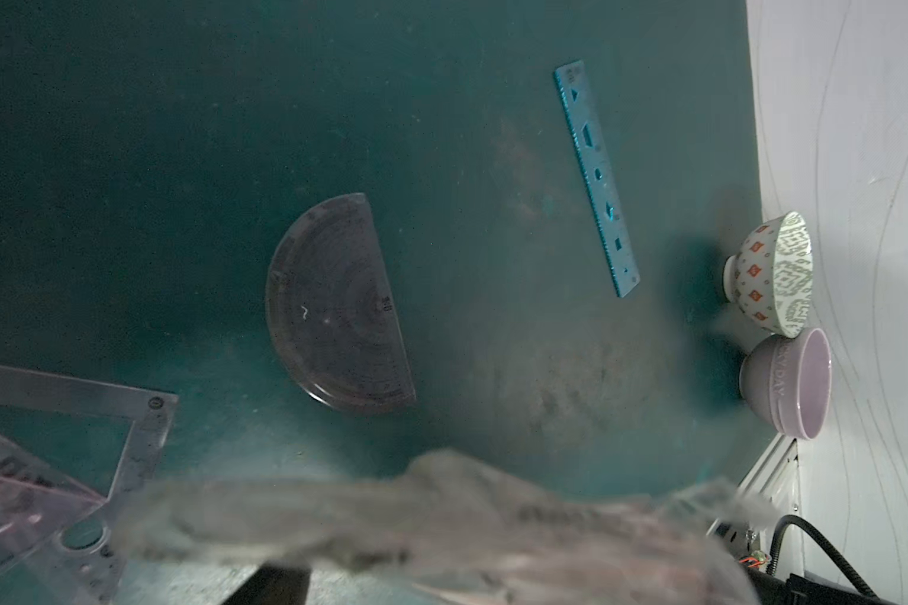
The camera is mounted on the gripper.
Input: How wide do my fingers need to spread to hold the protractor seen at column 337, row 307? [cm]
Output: 5.6cm.
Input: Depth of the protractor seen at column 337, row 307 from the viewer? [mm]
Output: 180mm.
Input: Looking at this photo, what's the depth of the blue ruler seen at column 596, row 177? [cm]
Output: 28.9cm.
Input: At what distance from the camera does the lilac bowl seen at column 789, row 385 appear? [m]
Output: 0.399m.
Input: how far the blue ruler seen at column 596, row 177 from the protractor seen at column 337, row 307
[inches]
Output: 8.2in.
